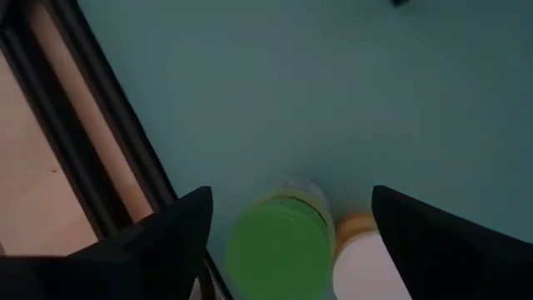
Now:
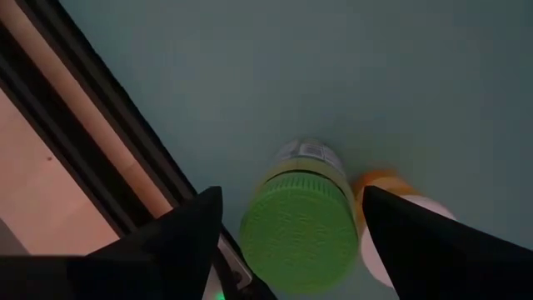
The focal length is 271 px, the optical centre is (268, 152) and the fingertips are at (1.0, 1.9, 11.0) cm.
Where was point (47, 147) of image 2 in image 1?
[54, 160]
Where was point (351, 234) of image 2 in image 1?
[327, 259]
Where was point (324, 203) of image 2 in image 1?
[307, 226]
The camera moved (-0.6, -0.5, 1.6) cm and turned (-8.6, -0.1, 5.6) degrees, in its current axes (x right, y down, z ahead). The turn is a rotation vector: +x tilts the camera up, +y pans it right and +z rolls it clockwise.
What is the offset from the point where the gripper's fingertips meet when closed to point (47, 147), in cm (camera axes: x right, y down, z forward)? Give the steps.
In image 1: (54, 160)
Lens distortion: small
Corrected for the turn = (54, 160) rotated by (8.6, 0.1, -5.6) degrees = (54, 140)
Disparity in x = 54 - 47 = 7 px, too small to triangulate
Depth ~ 20.3 cm
Right of the camera ~ -16.9 cm
Down from the camera ~ -0.4 cm
From the fingertips = (right, down, depth) - fingertips = (-16.9, -0.4, 20.3) - (1.0, 1.9, 11.0) = (-17.9, -2.3, 9.3) cm
Would the fingertips close on that exact spot? no
